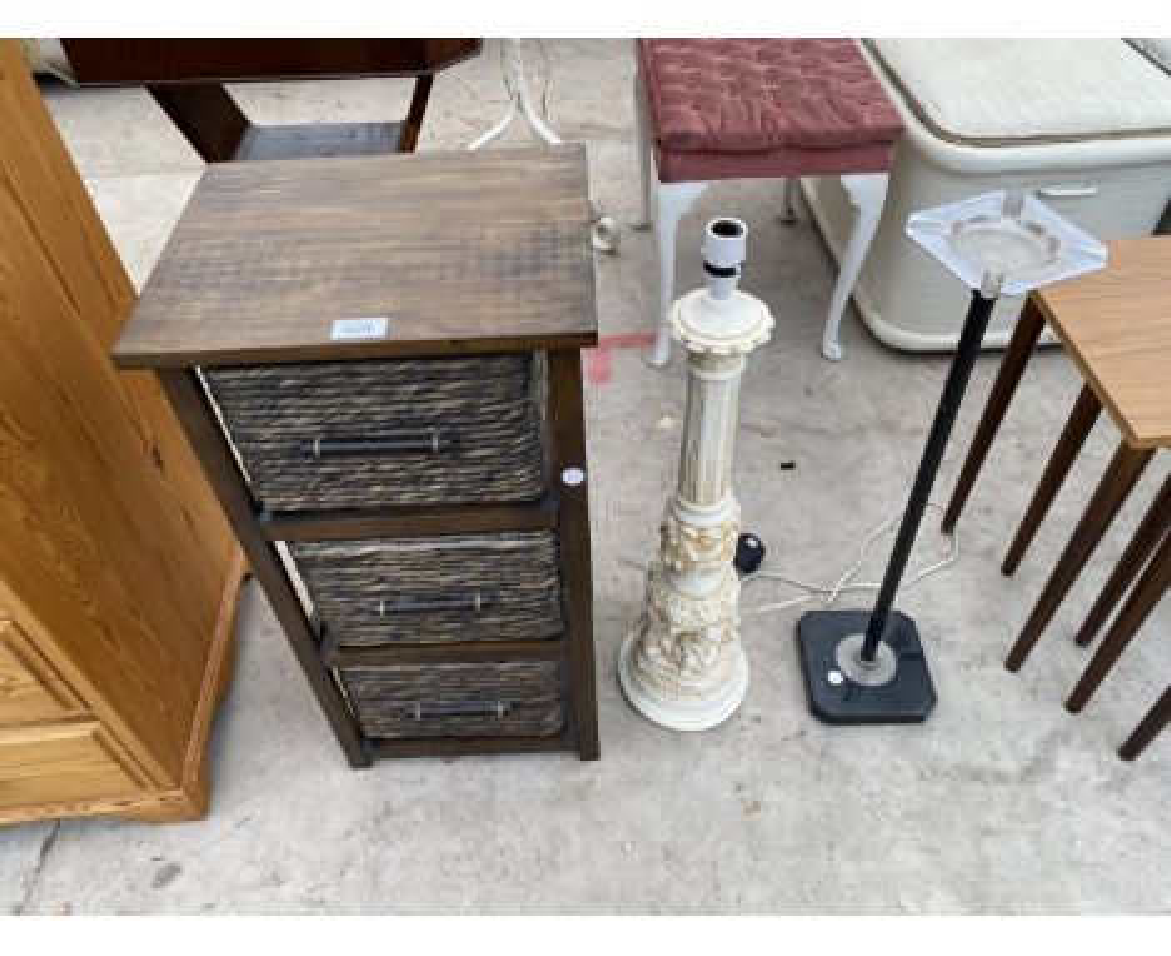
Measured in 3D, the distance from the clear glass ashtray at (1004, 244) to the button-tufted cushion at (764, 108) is 0.81 metres.
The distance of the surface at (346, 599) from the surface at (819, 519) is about 0.92 metres.
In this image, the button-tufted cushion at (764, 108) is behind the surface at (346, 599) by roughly 0.57 metres.
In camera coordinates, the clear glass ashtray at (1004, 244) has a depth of 1.29 metres.
